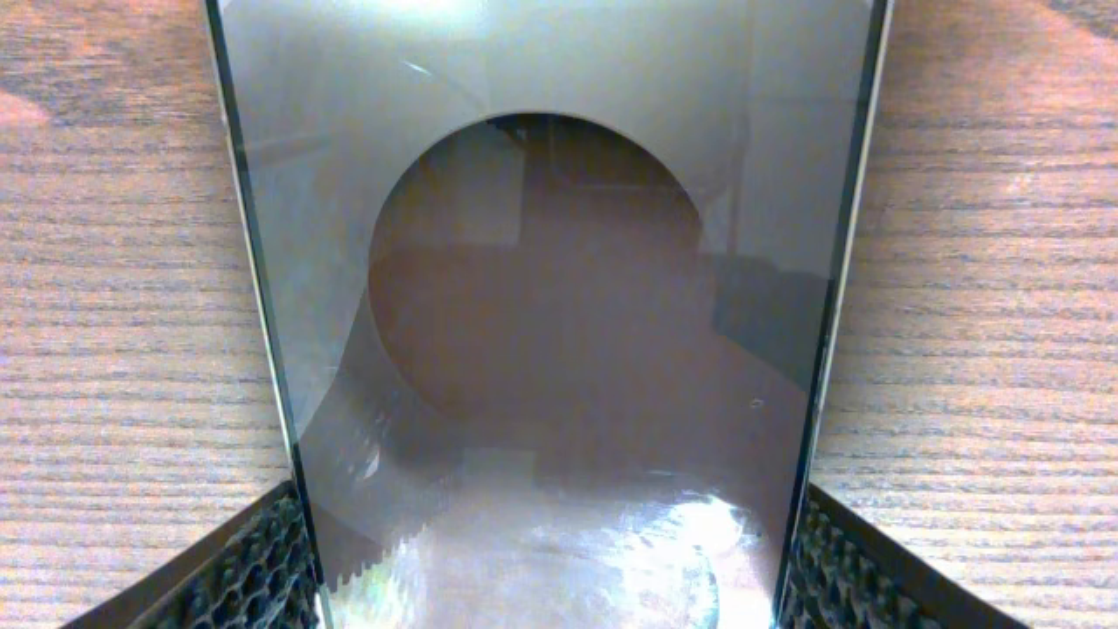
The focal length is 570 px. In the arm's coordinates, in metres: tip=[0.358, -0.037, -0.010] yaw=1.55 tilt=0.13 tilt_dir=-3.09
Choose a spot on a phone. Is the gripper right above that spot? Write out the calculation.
Phone: at (549, 177)
Where the gripper would land: (557, 516)
Gap right in the picture ~ -0.001 m
Gap up in the picture ~ 0.056 m
Picture right, in the arm's axes = (cos(yaw), sin(yaw)) = (cos(1.55), sin(1.55)) = (0.021, 1.000)
Picture up, in the arm's axes = (-sin(yaw), cos(yaw)) = (-1.000, 0.021)
Move = gap right * picture right + gap up * picture up = -0.001 * (0.021, 1.000) + 0.056 * (-1.000, 0.021) = (-0.056, 0.000) m
Target = tip + move = (0.358, -0.037) + (-0.056, 0.000) = (0.302, -0.037) m
Distance to move = sqrt((-0.056)**2 + 0.000**2) = 0.056 m
Lined up (within 0.02 m)? 0.056 >= 0.02, so no
